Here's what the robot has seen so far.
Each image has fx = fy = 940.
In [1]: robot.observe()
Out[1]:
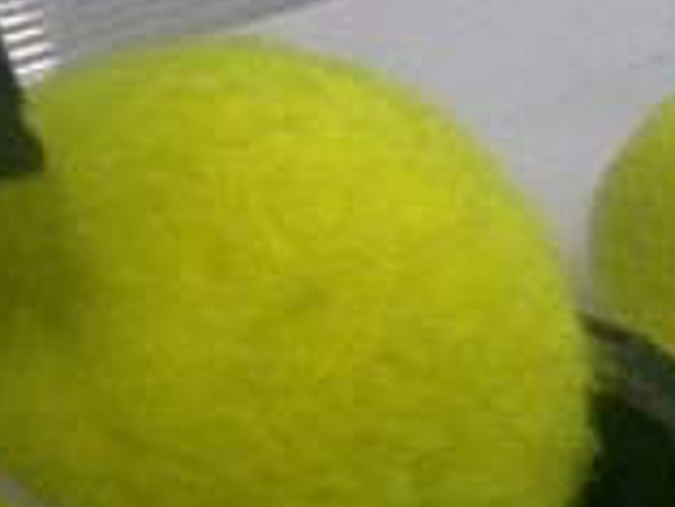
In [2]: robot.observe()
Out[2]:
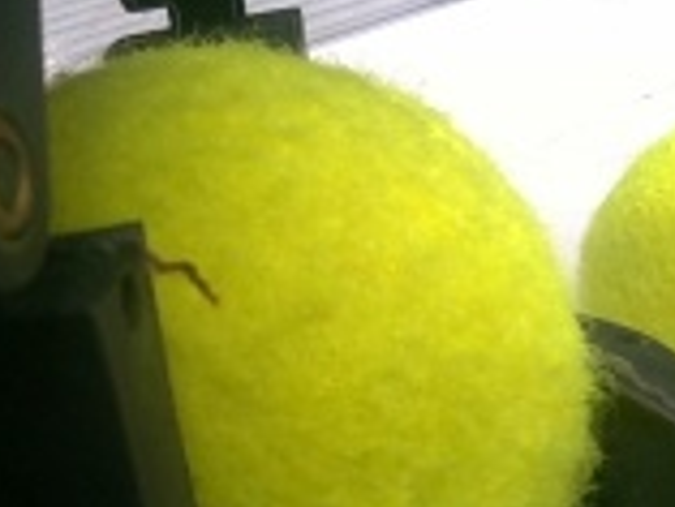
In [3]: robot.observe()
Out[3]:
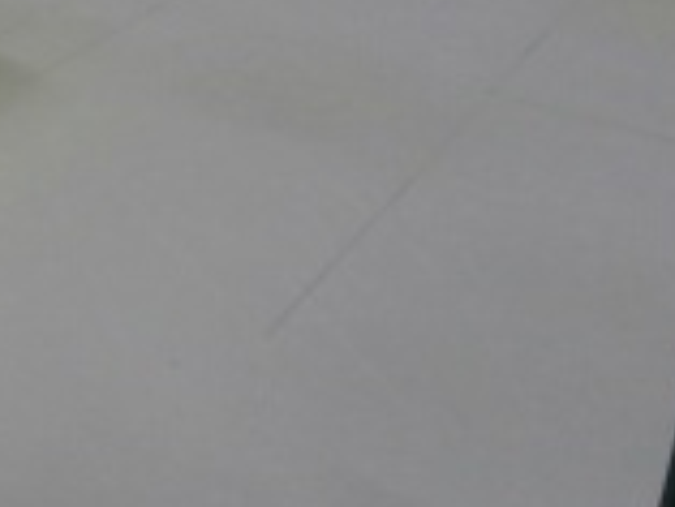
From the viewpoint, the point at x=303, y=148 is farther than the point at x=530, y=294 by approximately four centimetres.
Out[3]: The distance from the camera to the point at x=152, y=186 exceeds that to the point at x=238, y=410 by six centimetres.
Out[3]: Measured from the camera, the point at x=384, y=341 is twenty centimetres away.
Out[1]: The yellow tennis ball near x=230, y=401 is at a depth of six centimetres.
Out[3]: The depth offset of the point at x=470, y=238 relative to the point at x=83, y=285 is three centimetres.
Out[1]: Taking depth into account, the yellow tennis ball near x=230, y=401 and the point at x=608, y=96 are twenty-five centimetres apart.
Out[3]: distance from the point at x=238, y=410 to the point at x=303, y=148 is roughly ten centimetres
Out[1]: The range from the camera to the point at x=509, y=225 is seven centimetres.
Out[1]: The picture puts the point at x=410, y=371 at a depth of seven centimetres.
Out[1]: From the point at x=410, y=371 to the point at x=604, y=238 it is thirteen centimetres.
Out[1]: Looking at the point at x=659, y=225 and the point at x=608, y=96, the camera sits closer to the point at x=659, y=225.
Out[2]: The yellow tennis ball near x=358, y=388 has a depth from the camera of six centimetres.
